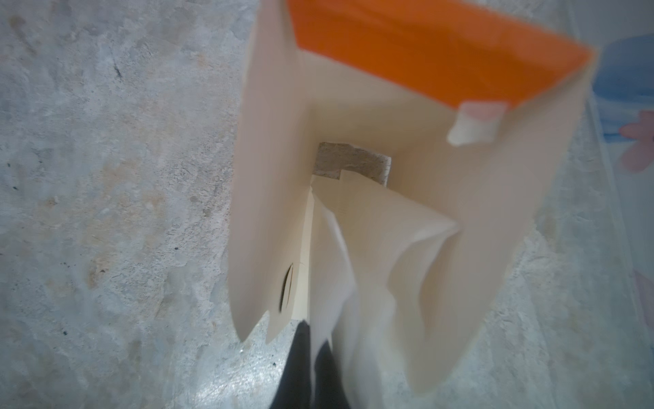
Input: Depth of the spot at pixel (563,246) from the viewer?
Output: The spot at pixel (563,246) sits about 16.7 cm away.
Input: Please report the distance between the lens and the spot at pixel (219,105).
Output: That's 16.9 cm.
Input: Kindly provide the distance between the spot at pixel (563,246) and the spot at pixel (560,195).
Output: It's about 3.5 cm.
